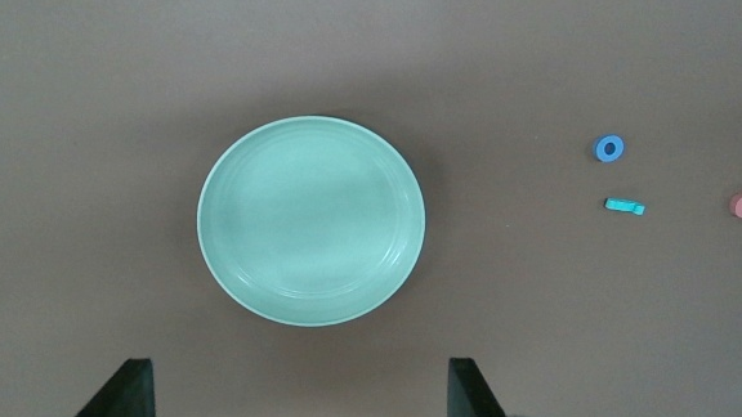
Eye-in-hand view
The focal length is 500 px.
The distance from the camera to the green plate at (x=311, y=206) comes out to 45.1 cm.
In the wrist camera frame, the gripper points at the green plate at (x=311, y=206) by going up.
